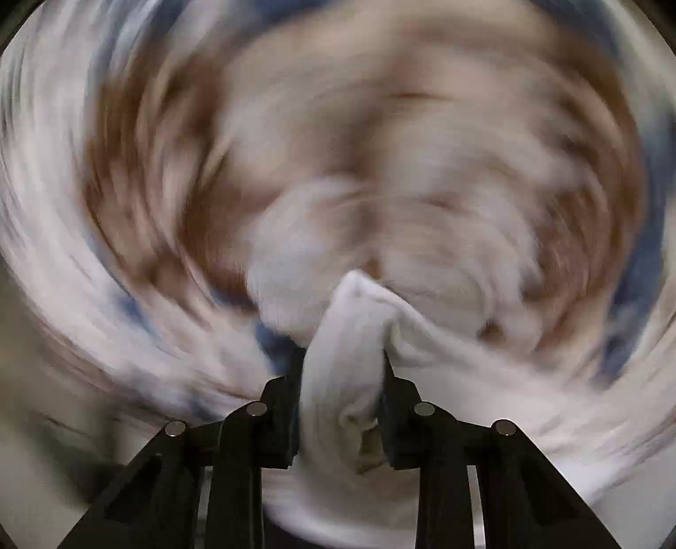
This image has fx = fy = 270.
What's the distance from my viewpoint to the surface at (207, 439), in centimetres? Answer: approximately 6.3 centimetres
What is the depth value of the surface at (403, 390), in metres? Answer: approximately 0.088 metres
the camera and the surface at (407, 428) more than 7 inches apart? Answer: no
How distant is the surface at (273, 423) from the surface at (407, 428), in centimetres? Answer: approximately 4.0 centimetres
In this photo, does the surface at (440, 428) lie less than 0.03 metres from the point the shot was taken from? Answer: no
